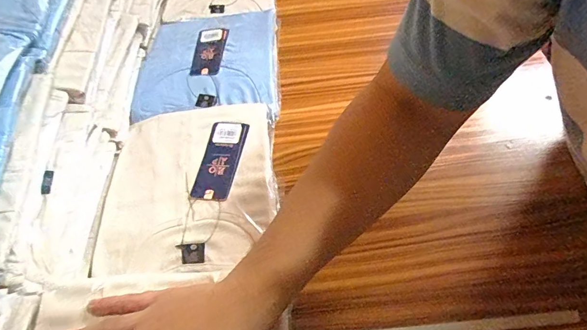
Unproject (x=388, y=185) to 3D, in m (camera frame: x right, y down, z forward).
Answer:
(0.084, 0.018, 0.327)

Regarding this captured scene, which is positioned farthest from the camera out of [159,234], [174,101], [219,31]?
[219,31]

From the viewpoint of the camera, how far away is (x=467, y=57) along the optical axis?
26.5 centimetres

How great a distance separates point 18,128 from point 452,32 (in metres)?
0.39

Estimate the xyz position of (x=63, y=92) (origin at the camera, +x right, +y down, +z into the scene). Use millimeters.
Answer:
(-254, -80, 431)

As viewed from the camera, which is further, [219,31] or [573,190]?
[219,31]

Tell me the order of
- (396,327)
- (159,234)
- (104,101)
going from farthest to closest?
(104,101) → (159,234) → (396,327)

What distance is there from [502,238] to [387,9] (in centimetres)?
48.7

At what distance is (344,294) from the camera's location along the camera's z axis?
416 millimetres

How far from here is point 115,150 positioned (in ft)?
1.72

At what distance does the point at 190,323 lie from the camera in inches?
12.17

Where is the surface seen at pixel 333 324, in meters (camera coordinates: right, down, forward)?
(0.044, 0.172, 0.397)

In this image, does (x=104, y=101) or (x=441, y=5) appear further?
(x=104, y=101)

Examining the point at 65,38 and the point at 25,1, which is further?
the point at 65,38

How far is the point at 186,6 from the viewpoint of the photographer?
0.74 meters

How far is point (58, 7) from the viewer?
1.430ft

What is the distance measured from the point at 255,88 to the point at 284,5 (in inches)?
10.61

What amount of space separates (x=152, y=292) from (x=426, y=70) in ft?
1.01

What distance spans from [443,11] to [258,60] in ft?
1.25

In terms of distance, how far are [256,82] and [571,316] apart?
48.4 centimetres

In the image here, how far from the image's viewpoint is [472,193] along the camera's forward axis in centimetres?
47.2

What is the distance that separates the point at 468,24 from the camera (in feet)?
0.83

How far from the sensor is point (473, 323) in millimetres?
380
